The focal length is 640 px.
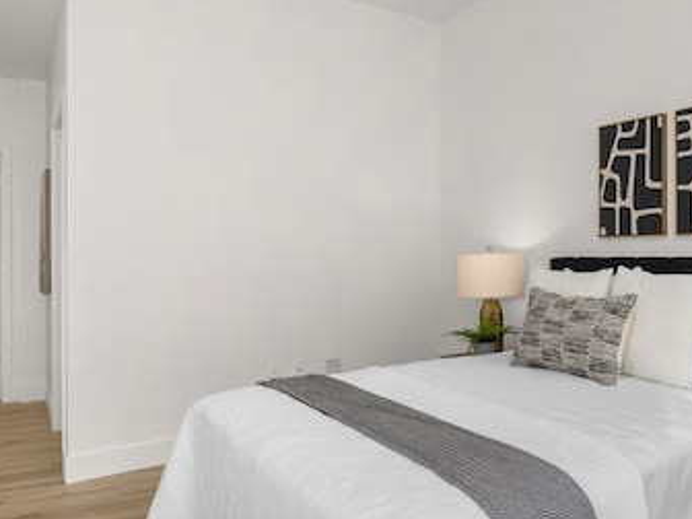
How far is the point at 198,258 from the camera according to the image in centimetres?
403

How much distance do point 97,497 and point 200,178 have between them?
1.81 meters

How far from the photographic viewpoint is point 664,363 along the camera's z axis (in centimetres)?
231

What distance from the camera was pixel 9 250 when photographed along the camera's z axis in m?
5.77

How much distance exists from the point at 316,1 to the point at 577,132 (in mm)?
1989

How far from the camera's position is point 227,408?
2.31m

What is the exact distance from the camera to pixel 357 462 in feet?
5.46

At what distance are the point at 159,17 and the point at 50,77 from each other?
1.75m

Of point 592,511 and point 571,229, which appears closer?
point 592,511

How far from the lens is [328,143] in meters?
4.40

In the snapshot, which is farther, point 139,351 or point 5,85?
point 5,85

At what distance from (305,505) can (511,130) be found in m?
3.09

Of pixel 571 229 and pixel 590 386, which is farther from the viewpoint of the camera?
pixel 571 229

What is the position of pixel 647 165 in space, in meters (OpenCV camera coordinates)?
(1.54, -0.48, 3.03)

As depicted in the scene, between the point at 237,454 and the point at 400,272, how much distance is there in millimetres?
2793

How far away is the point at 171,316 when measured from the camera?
3.97 meters

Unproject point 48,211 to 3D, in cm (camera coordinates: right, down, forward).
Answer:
(-218, -37, 527)

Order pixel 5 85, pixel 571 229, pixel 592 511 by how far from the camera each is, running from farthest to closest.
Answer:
pixel 5 85, pixel 571 229, pixel 592 511

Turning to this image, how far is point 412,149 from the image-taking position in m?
4.72

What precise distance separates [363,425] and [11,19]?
3682mm

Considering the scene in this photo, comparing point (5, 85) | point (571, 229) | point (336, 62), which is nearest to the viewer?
point (571, 229)

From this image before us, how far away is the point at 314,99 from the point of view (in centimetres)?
435

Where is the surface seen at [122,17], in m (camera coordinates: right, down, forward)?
(-1.21, -1.35, 3.81)
